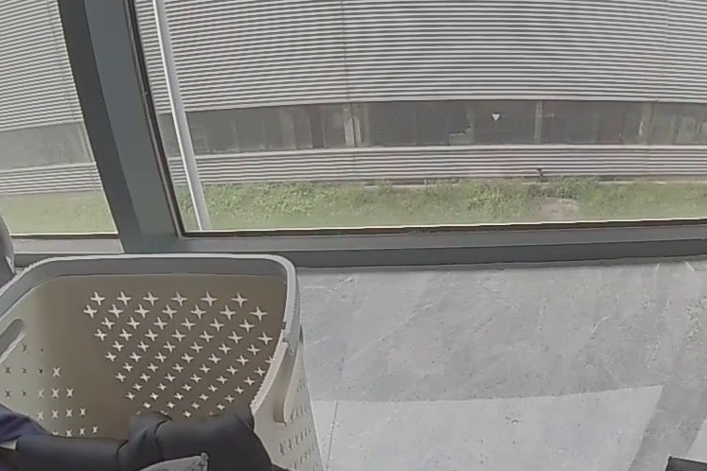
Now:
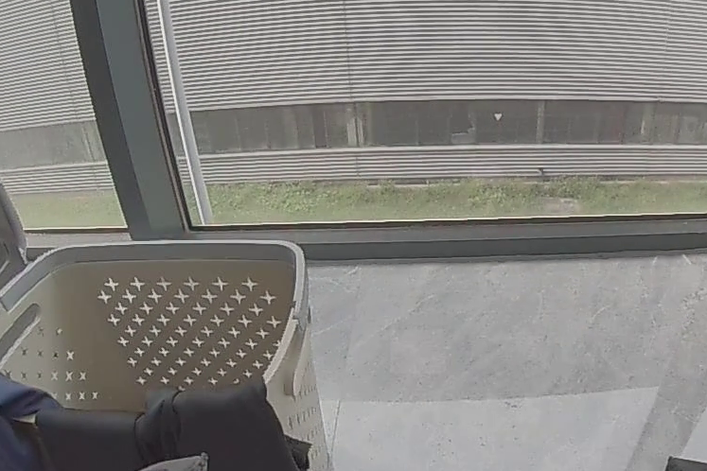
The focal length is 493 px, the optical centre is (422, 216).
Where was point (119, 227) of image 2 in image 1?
[110, 233]
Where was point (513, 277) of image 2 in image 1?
[512, 285]
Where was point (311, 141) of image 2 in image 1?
[309, 141]
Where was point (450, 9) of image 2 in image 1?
[448, 12]
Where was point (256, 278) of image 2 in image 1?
[246, 294]
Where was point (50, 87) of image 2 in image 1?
[45, 87]
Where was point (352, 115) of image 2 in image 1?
[350, 116]
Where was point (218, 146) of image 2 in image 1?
[215, 146]
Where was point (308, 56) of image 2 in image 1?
[302, 59]
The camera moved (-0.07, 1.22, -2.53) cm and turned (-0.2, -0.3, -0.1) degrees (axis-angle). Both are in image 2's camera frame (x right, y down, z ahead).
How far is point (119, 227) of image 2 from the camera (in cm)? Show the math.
Match in image 1: (110, 233)
Lens distortion: too large to triangulate
Estimated depth ≈ 119.6 cm
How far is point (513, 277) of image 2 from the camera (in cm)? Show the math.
Match in image 1: (512, 285)
Lens distortion: small
Without the rotation = (512, 285) rotated by (0.2, 0.3, 0.1) degrees = (515, 283)
Shift in y = 283 - 277 = 6 px, too small to triangulate
Estimated depth ≈ 109.5 cm
